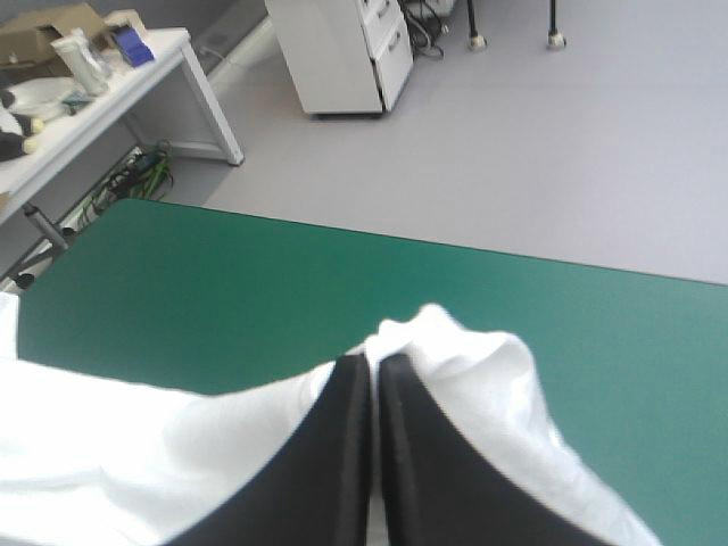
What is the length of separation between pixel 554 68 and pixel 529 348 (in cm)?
205.6

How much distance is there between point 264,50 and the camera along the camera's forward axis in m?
3.223

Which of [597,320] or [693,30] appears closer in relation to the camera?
[597,320]

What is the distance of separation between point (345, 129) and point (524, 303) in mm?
1893

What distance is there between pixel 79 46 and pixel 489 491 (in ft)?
5.837

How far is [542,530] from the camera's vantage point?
0.060 m

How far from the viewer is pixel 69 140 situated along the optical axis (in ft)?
4.833

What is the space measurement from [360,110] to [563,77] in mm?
854

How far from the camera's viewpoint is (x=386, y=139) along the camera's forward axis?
2.287 m

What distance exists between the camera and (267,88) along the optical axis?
2883 mm

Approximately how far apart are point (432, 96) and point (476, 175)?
632mm

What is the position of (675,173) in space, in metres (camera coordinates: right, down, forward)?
(0.955, -0.224, 1.736)

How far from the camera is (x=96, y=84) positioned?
1620mm

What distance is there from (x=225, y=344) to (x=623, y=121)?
1.772 meters

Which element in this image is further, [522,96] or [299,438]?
[522,96]

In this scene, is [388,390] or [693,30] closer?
[388,390]

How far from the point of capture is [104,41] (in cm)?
179.5

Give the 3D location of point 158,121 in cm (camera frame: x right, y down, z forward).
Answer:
(-90.3, -55.6, 250.0)

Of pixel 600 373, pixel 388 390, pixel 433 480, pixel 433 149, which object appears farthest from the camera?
pixel 433 149

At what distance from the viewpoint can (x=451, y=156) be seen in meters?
2.089

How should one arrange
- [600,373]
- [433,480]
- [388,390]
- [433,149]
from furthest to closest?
[433,149] > [600,373] > [388,390] > [433,480]

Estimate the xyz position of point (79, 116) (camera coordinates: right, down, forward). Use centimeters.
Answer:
(-77.4, -35.5, 154.7)

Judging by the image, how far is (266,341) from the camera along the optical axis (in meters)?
0.688
